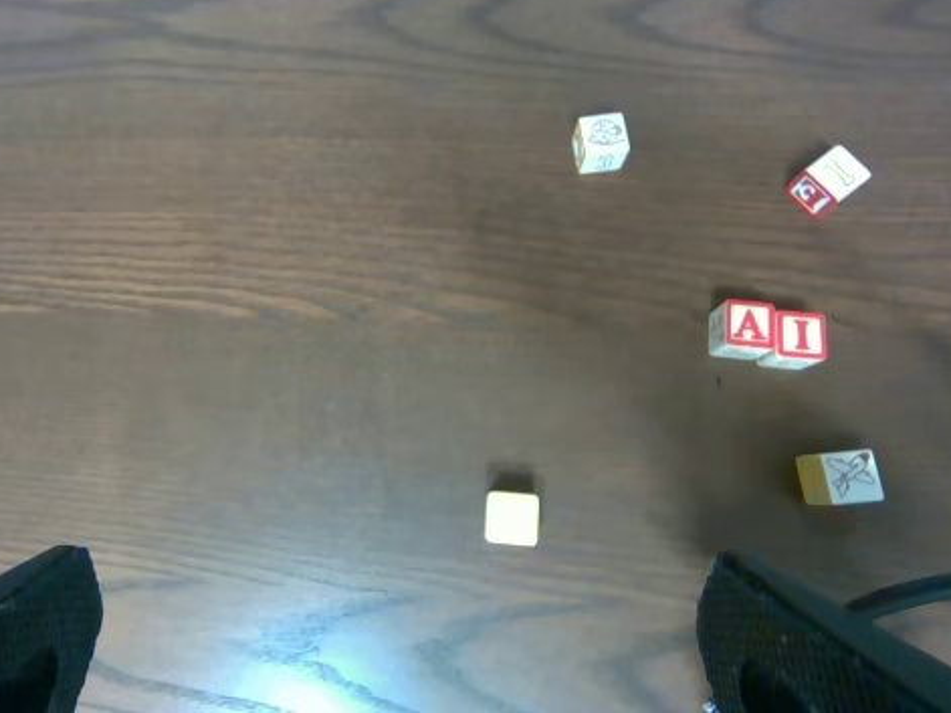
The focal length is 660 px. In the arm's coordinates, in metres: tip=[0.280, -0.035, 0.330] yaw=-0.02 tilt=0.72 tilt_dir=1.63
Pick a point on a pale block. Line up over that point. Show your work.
Pale block: at (511, 507)
Spot straight below the gripper: (424, 536)
Gap right in the picture ≈ 0.053 m
Gap up in the picture ≈ 0.017 m
Picture right, in the arm's axes = (cos(yaw), sin(yaw)) = (cos(-0.02), sin(-0.02)) = (1.000, -0.020)
Picture up, in the arm's axes = (-sin(yaw), cos(yaw)) = (0.020, 1.000)
Move = gap right × picture right + gap up × picture up = 0.053 × (1.000, -0.020) + 0.017 × (0.020, 1.000) = (0.053, 0.016) m
Goal = tip + move = (0.280, -0.035) + (0.053, 0.016) = (0.333, -0.019) m
Distance to move = √(0.053² + 0.016²) = 0.055 m
Lined up to begin with (within 0.02 m)? 0.055 ≥ 0.02, so no
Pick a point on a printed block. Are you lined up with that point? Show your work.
Printed block: at (798, 352)
Spot straight below the gripper: (424, 536)
Gap right in the picture ≈ 0.229 m
Gap up in the picture ≈ 0.112 m
Picture right, in the arm's axes = (cos(yaw), sin(yaw)) = (cos(-0.02), sin(-0.02)) = (1.000, -0.020)
Picture up, in the arm's axes = (-sin(yaw), cos(yaw)) = (0.020, 1.000)
Move = gap right × picture right + gap up × picture up = 0.229 × (1.000, -0.020) + 0.112 × (0.020, 1.000) = (0.231, 0.107) m
Goal = tip + move = (0.280, -0.035) + (0.231, 0.107) = (0.511, 0.072) m
Distance to move = √(0.231² + 0.107²) = 0.255 m
Lined up (within 0.02 m)? 0.255 ≥ 0.02, so no
